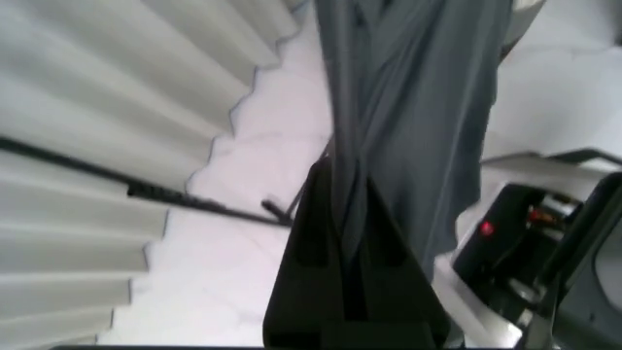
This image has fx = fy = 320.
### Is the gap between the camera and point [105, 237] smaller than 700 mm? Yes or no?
no

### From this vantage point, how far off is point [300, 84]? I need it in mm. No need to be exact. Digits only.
1405

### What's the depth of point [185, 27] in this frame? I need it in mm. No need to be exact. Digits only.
1115

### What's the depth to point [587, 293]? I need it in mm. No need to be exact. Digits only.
285

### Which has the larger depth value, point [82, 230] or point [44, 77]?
point [82, 230]

